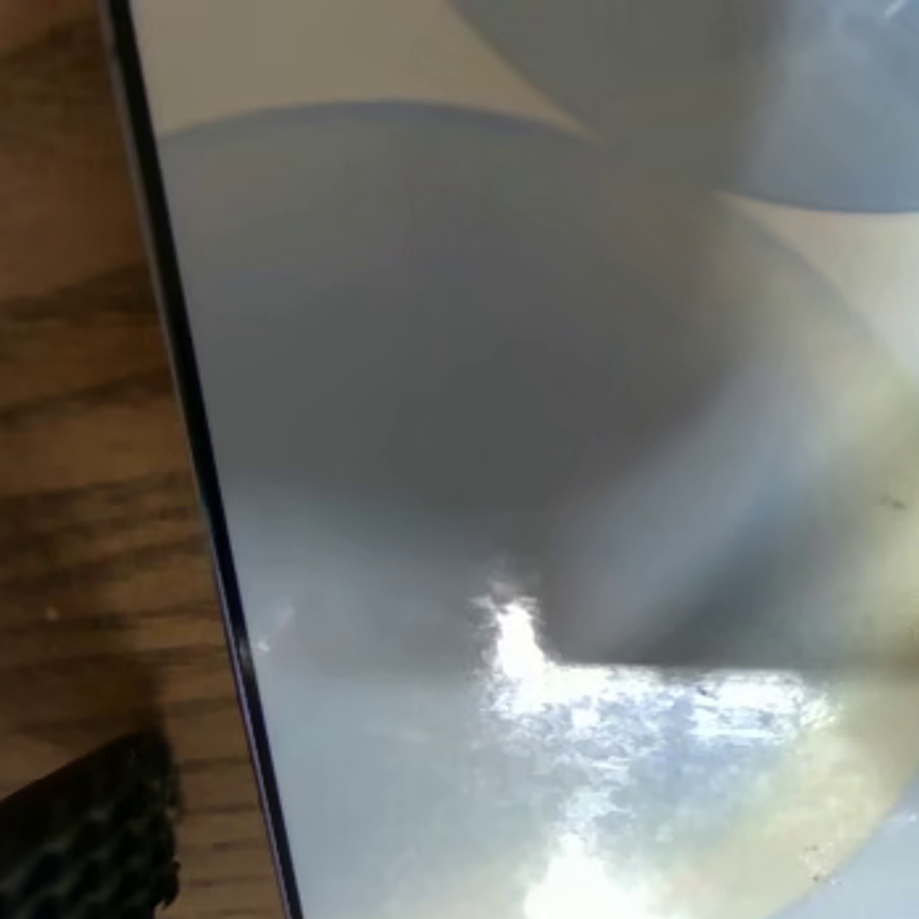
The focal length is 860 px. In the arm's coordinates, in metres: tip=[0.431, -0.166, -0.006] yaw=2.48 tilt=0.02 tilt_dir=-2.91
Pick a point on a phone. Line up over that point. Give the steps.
Phone: pixel (601, 843)
Where the gripper would land: (541, 778)
Error right in the picture ≈ 0.006 m
Error up in the picture ≈ -0.003 m
Picture right, in the arm's axes = (cos(yaw), sin(yaw)) = (cos(2.48), sin(2.48)) = (-0.789, 0.614)
Picture up, in the arm's axes = (-sin(yaw), cos(yaw)) = (-0.614, -0.789)
Move = error right × picture right + error up × picture up = 0.006 × (-0.789, 0.614) + (-0.003) × (-0.614, -0.789) = (-0.003, 0.006) m
New position = tip + move = (0.431, -0.166) + (-0.003, 0.006) = (0.428, -0.160) m
Length of the move = √((-0.003)² + 0.006²) = 0.007 m
Lined up before the move (within 0.02 m)? 0.007 < 0.02, so yes
